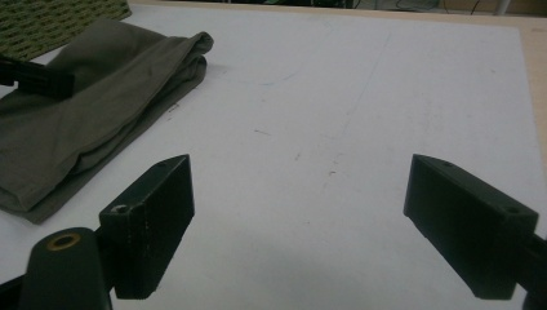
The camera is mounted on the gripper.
### Let me know the depth of the cloth at [97, 110]. Spell it out.
twenty-six centimetres

### Check if the spot at [510, 175] is closer to camera than the spot at [345, 127]. Answer yes or no.
yes

### Is the spot at [31, 150] at a shallower depth than the spot at [210, 222]? Answer yes or no.
no

### From where this photo was taken, how far away is the spot at [239, 168]? Spell it out.
twenty centimetres

### In this picture, how far from the camera is the spot at [120, 27]? Spell it out.
thirty-one centimetres

### Distance of the spot at [285, 280] from the lens? Spell it out.
fourteen centimetres

